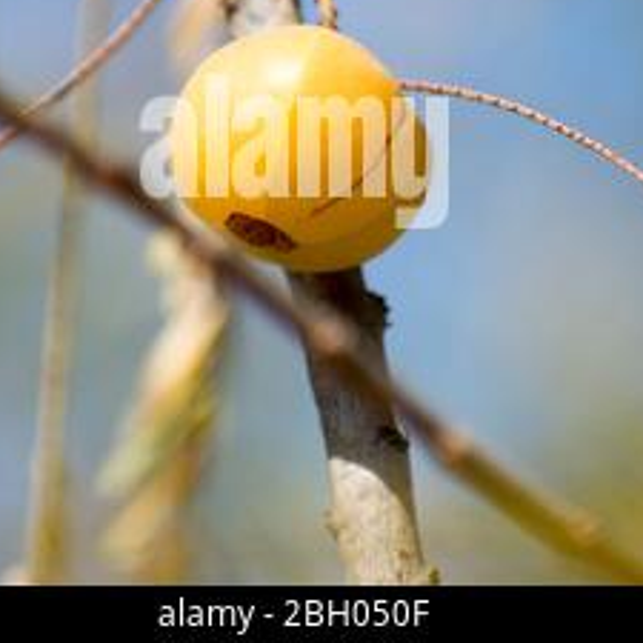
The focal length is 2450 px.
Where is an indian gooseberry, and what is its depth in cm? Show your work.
Pixel: (298, 150)
Opposite edges: (187, 84), (412, 212)
Span in the image = sqrt((412 - 187)**2 + (212 - 84)**2) = 259 px
Actual span ~ 2.4 cm
Distance from the camera = focal length * actual span / span in the image = 2450 * 2.4 / 259 = 22.7 cm
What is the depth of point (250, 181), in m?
0.23
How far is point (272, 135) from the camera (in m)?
0.23
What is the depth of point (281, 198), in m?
0.23
